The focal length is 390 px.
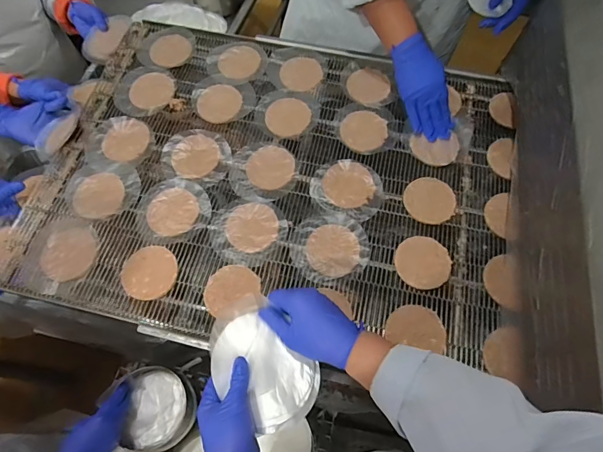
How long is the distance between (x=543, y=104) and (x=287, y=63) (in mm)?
465

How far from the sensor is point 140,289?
59.5 centimetres

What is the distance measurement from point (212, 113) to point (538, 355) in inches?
25.23

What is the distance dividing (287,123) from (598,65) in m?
0.465

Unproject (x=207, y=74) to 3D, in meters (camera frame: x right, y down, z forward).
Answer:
(-0.189, -0.305, 0.784)

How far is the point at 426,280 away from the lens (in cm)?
59.5

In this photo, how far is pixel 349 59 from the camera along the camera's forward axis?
0.811 metres

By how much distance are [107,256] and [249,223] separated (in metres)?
0.235

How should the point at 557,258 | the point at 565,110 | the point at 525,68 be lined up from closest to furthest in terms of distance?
the point at 557,258 < the point at 565,110 < the point at 525,68

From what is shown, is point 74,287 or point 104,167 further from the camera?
point 104,167

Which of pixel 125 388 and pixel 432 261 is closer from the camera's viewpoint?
pixel 432 261

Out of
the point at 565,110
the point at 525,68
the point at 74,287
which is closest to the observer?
the point at 565,110

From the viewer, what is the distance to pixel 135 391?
75.8 centimetres

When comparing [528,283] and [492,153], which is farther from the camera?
[492,153]

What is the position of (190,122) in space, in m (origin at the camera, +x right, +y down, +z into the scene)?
(-0.208, -0.194, 0.730)

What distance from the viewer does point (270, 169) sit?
690mm

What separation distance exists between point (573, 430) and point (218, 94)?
0.718m

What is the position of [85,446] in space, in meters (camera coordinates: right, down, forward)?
(-0.360, 0.366, 0.649)

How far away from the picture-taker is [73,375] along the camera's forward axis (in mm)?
1560

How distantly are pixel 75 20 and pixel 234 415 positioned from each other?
3.085ft

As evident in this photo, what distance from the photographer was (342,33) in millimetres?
888

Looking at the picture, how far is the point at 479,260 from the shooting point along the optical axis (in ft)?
2.038

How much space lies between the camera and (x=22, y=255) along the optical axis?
63.1 centimetres
